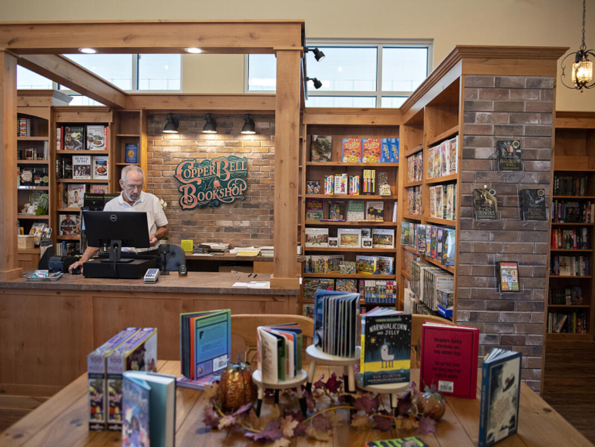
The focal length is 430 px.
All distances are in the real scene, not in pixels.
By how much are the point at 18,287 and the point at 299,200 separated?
11.2 feet

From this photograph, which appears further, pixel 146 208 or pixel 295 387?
pixel 146 208

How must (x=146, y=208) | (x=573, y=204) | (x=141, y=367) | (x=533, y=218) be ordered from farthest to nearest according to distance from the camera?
(x=573, y=204)
(x=146, y=208)
(x=533, y=218)
(x=141, y=367)

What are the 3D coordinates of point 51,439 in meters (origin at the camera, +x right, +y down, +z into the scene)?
(-0.76, 0.67, 1.34)

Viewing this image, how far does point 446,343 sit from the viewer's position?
66.5 inches

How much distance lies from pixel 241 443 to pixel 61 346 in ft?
8.25

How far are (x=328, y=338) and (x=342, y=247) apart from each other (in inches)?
170

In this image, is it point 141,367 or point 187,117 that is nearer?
point 141,367

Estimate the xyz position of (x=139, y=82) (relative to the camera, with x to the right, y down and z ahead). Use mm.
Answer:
(-2375, -2117, 6477)

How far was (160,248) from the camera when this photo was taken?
4086mm

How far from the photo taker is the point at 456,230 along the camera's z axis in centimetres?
309

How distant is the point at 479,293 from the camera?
3.09m

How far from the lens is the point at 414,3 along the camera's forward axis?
613cm

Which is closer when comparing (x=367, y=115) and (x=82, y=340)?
(x=82, y=340)

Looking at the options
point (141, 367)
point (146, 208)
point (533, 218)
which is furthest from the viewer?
point (146, 208)

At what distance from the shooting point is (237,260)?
5.39 m

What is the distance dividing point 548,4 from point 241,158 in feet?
15.6

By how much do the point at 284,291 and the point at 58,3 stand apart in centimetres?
594

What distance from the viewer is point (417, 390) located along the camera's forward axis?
168 centimetres

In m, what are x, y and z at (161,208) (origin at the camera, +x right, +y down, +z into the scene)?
(-1.35, -0.15, 4.28)

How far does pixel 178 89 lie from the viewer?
6341 mm

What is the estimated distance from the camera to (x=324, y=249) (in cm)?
574

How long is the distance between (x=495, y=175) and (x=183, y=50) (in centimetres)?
245
